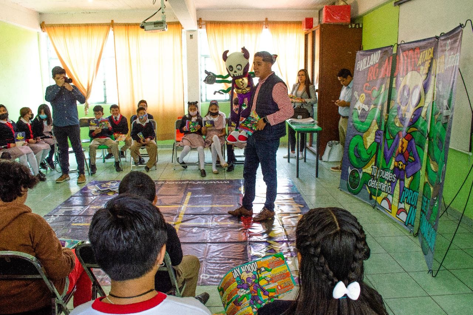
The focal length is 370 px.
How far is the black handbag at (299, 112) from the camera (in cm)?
620.7
